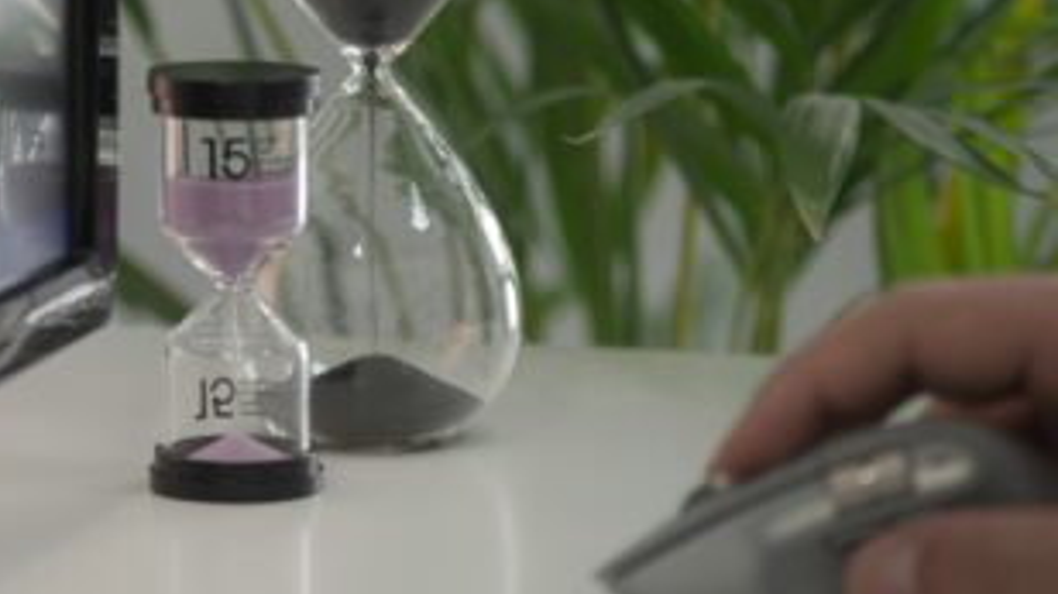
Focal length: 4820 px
<question>From this vantage point, how far off is the hourglass black top cap at pixel (231, 90) (mm)? Just the number.</question>
<answer>1057</answer>
<question>Identify the larger of the pink sand timer and the hourglass black top cap at pixel (231, 90).</question>
<answer>pink sand timer</answer>
<question>how long the hourglass black base in real life
Give it in mm. Just the number.</question>
<answer>38</answer>
